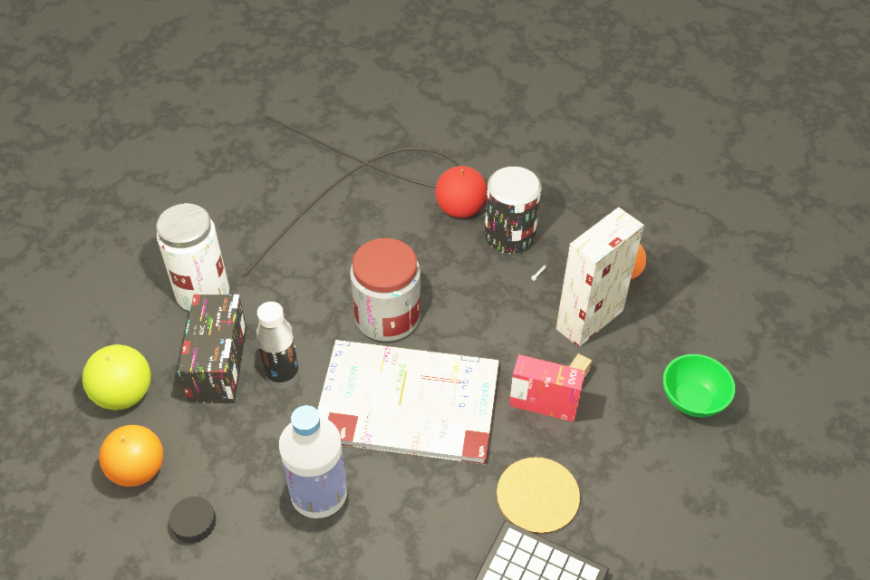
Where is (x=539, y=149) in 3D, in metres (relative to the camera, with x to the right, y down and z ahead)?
(0.165, -0.221, 1.571)

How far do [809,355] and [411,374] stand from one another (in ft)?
1.74

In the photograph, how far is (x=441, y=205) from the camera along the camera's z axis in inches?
57.02

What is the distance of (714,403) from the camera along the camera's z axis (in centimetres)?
126.8

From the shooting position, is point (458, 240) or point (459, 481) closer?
point (459, 481)

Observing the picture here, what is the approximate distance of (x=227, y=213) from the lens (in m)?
1.48

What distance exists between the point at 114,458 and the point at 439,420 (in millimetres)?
388

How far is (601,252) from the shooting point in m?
1.20

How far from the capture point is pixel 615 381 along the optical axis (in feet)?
4.25

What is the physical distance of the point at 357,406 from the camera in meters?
1.26

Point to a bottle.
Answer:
(276,346)

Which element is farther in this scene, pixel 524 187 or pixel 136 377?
pixel 524 187

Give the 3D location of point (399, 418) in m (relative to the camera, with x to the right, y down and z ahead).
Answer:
(-0.045, 0.160, 1.245)

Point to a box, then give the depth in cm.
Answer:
(598,275), 122.6 cm

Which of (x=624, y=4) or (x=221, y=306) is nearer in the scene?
(x=221, y=306)

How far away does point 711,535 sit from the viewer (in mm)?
1163

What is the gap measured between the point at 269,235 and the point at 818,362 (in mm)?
781

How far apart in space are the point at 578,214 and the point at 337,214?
1.177ft

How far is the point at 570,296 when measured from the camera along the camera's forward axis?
4.194ft
